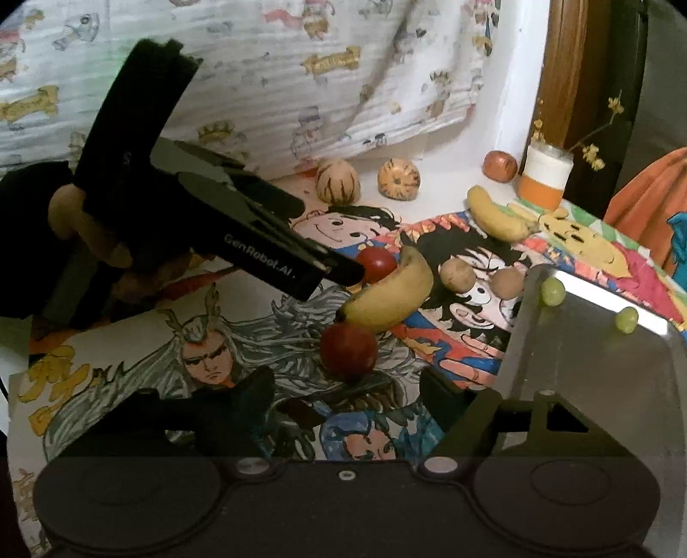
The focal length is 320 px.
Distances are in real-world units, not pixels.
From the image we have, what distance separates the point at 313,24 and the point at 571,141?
53.3cm

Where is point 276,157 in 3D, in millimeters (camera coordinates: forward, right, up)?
(314, -74, 147)

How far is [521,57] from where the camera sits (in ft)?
1.39

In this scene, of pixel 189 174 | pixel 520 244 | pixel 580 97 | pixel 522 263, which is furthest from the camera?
pixel 580 97

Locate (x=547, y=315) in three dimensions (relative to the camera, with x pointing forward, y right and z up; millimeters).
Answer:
(232, 168, -17)

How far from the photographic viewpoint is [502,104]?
502mm

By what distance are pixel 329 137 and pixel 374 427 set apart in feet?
1.02

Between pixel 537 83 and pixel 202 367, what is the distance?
680 millimetres

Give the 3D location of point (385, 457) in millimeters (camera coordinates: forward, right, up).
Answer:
(134, 18, -74)

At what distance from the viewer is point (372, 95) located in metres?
0.34

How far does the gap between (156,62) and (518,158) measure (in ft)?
2.10

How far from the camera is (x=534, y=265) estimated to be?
301 millimetres

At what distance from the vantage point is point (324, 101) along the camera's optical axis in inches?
11.71

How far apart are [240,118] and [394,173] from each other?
0.19m

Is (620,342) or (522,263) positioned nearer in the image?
(620,342)

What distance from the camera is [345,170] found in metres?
0.33

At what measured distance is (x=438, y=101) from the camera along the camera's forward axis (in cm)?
37.5

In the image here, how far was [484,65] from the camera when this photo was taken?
1.368ft

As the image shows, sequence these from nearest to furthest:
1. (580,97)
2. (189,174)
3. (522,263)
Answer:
1. (189,174)
2. (522,263)
3. (580,97)

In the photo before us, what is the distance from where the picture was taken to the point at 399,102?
0.36 metres

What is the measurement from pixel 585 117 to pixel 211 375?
755mm

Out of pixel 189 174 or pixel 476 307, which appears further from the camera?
pixel 476 307

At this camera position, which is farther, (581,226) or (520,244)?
(581,226)
